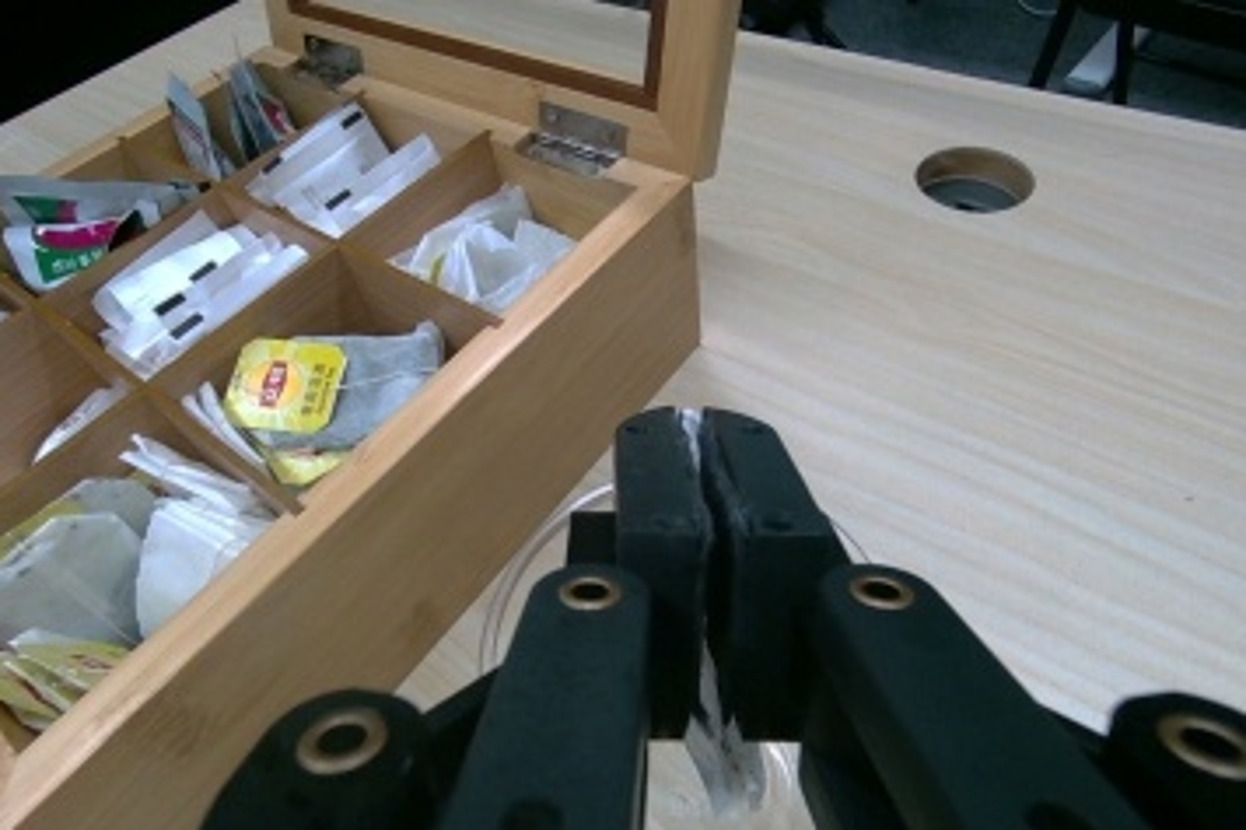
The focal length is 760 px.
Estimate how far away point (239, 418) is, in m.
0.214
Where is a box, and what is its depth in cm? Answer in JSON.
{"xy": [320, 618], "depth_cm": 18.2}
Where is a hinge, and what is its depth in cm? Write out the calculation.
Pixel: (579, 141)
Endpoints: (567, 165), (584, 112)
Size in the image = √((584 − 567)² + (165 − 112)²) = 56 px
True size ≈ 1.9 cm
Depth = focal length × true size / size in the image = 760 × 1.9 / 56 = 25.8 cm
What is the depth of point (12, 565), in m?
0.187
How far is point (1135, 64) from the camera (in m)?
1.450
